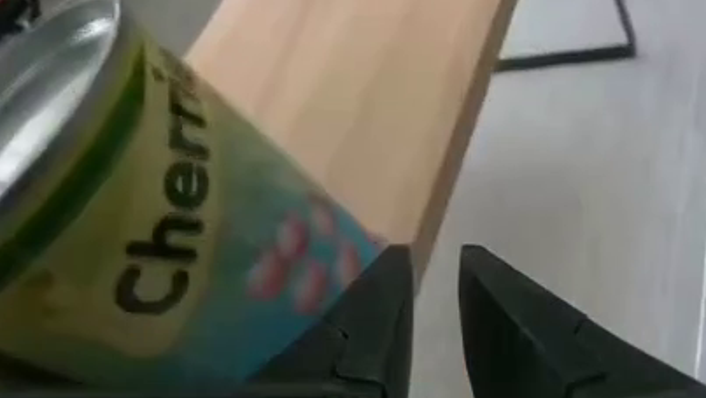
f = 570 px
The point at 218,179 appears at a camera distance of 110 mm.
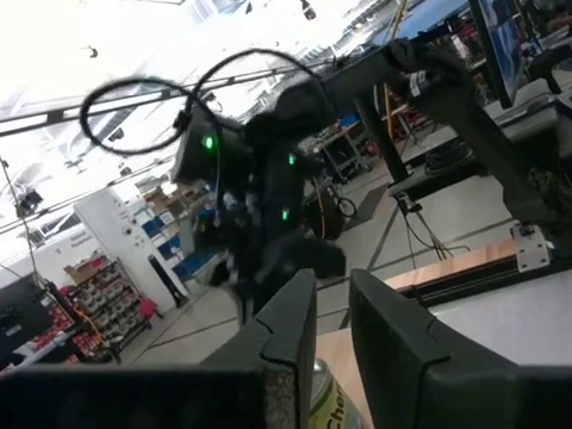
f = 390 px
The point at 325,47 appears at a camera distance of 5071 mm.
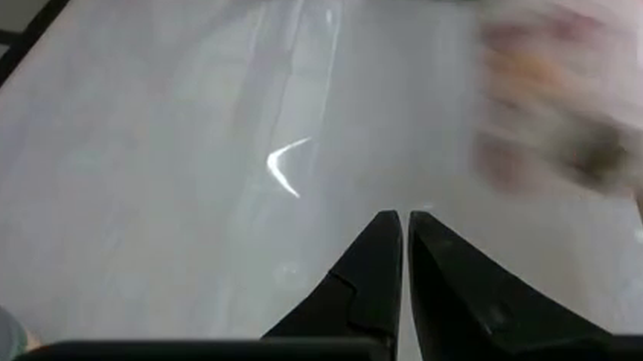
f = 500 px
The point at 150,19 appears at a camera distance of 574 mm.
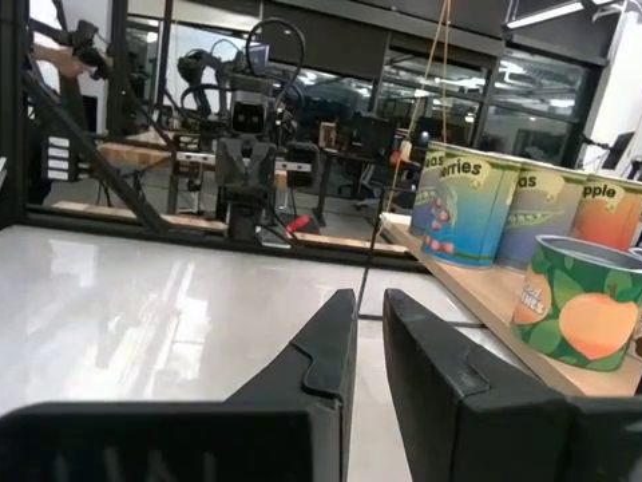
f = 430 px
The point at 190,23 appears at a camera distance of 3652 mm.
